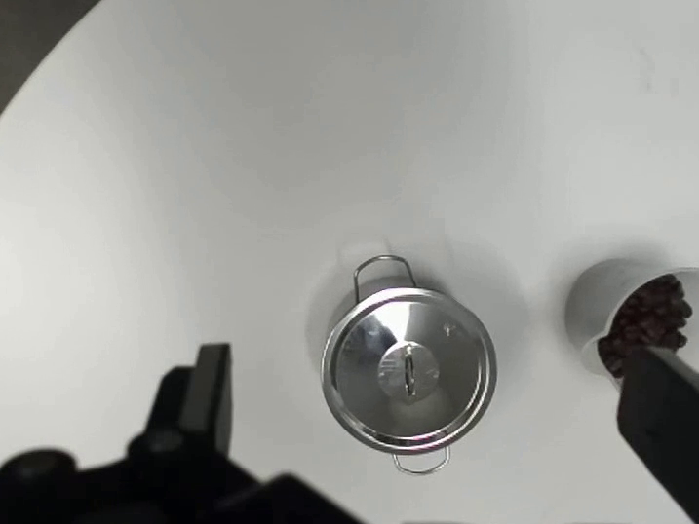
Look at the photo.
Looking at this photo, what's the depth of the thin central knob at (408, 370)? No need to be exact.
About 42 cm.
What is the depth value of the spot at pixel (395, 106)? No need to be exact.
Roughly 47 cm from the viewpoint.
Now find how far the lid at (363, 375) is from the thin central knob at (408, 370). No need to be exact.
~3 cm
How far off is the spot at pixel (209, 250) from whoever took this picture? No need to be exact.
It's roughly 47 cm from the lens.
From where this photo was taken, how far away is the lid at (363, 375)? No need to be exact.
It's roughly 42 cm from the lens.
Depth to the spot at pixel (309, 293), please. No need to be exact.
The spot at pixel (309, 293) sits about 48 cm away.
